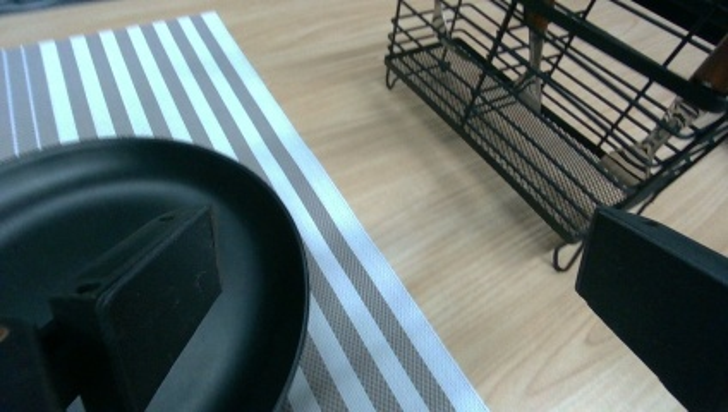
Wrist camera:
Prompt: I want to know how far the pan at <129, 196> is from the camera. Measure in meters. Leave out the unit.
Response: 0.224

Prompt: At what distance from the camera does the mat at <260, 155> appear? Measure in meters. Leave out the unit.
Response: 0.266

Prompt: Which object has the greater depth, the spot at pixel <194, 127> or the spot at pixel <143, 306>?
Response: spot at pixel <194, 127>

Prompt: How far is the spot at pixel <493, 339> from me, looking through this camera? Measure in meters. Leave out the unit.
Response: 0.204

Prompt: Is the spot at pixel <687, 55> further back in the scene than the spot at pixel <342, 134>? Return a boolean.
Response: true

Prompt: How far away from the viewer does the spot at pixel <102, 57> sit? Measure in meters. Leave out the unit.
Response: 0.313

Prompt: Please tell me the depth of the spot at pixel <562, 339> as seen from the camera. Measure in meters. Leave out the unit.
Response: 0.207

